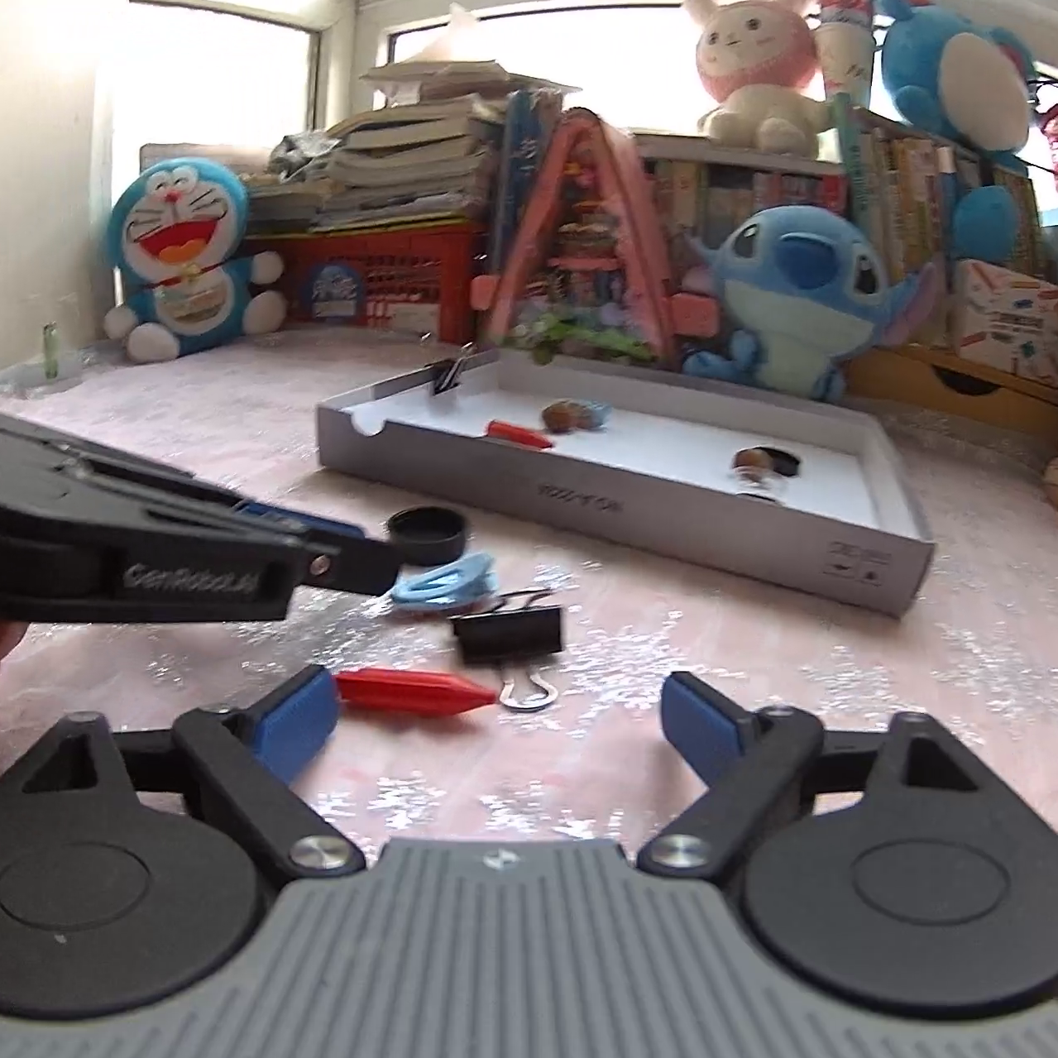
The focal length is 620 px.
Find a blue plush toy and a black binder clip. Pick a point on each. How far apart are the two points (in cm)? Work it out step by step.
Blue plush toy: pixel (801, 281), depth ≈ 38.7 cm
Black binder clip: pixel (503, 636), depth ≈ 19.0 cm
Difference in the image plane ≈ 30.5 cm
Depth difference = 38.7 - 19.0 = 19.7 cm
Straight-line distance = √(difference in the image plane² + depth difference²) = √(30.5² + 19.7²) = 36.3 cm
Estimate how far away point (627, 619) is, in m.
0.214
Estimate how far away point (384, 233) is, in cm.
61.8
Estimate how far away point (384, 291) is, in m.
0.653
